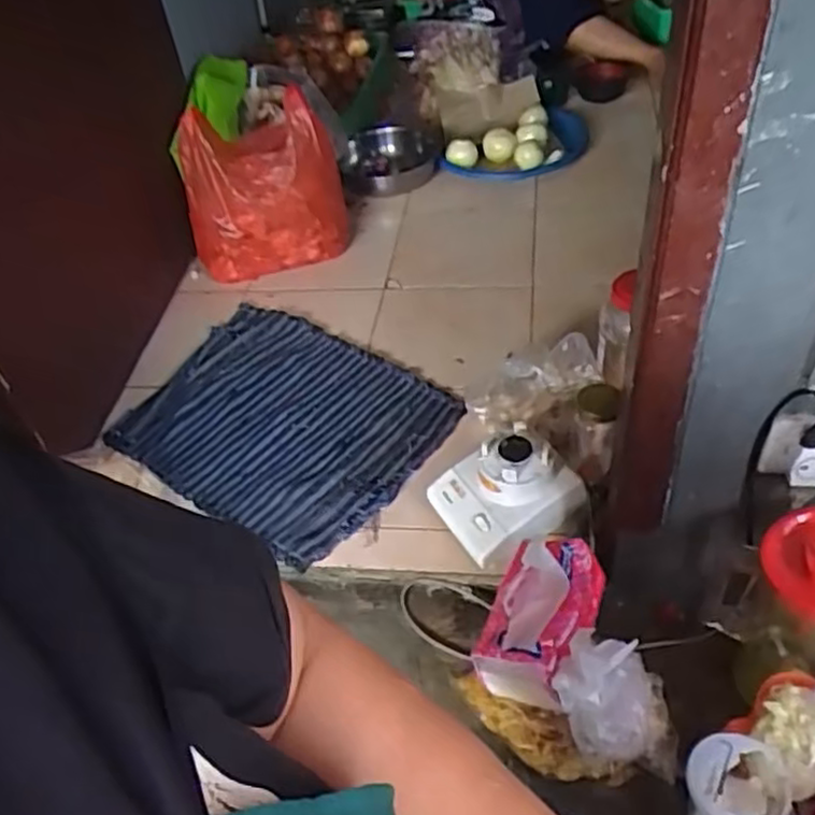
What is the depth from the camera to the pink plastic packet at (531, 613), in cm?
86.0
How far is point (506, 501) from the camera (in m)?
0.944
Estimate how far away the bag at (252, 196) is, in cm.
138.6
